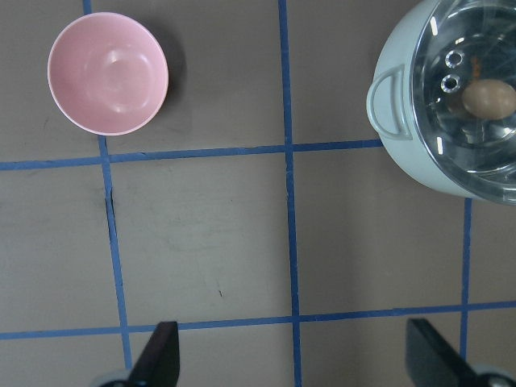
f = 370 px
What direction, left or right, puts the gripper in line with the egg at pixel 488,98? Right.
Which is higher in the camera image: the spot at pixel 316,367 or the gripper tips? The gripper tips.
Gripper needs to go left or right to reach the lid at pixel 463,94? Right.
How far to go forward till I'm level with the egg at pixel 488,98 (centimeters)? 27.0 centimeters.
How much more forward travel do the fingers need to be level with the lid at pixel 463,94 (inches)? 11.3 inches.
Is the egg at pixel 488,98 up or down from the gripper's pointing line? Up.
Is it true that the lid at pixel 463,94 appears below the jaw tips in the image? No.
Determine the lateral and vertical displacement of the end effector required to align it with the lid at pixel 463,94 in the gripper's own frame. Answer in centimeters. 22.3 centimeters to the right, 14.4 centimeters up.
